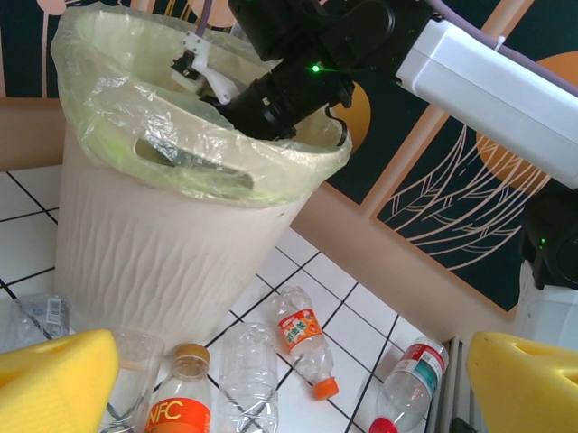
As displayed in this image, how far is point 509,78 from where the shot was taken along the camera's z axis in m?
0.27

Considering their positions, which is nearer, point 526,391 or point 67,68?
point 526,391

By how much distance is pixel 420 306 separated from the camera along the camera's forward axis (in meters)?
0.76

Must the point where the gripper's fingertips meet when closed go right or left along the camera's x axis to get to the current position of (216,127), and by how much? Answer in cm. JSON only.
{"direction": "left", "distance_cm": 4.8}

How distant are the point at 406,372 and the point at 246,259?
0.32 meters

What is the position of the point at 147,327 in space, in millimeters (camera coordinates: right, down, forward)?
(-144, 112, 367)

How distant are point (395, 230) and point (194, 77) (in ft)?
1.73

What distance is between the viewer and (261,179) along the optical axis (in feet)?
0.87

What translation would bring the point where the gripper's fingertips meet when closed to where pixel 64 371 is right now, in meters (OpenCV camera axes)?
(-0.048, -0.003, -0.021)

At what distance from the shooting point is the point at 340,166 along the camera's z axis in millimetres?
330

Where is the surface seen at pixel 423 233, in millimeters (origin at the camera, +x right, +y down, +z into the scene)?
(274, 30, 718)

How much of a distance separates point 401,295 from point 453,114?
21.40 inches

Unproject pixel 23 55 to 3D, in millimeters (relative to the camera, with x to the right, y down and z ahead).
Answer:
(-347, -215, 465)

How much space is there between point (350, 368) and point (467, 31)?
45.6cm

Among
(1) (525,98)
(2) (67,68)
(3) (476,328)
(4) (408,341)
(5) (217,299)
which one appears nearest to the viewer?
(2) (67,68)

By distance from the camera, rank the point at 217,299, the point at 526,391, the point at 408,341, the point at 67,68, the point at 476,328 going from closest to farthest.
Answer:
the point at 526,391
the point at 67,68
the point at 217,299
the point at 408,341
the point at 476,328

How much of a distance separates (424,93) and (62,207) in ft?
1.13

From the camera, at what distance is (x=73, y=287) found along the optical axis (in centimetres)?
36.1

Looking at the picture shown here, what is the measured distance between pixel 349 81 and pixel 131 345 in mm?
341

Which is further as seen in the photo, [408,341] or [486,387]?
[408,341]

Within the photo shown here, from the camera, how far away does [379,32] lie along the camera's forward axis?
0.28 m

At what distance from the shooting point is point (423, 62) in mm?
284

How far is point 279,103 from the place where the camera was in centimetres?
33.3

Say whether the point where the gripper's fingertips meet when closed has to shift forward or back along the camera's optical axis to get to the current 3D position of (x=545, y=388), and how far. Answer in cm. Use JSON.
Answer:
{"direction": "back", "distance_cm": 2.6}

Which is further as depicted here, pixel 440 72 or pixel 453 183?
pixel 453 183

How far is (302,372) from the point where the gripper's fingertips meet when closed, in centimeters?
42.5

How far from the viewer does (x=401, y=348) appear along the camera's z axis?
62.9 cm
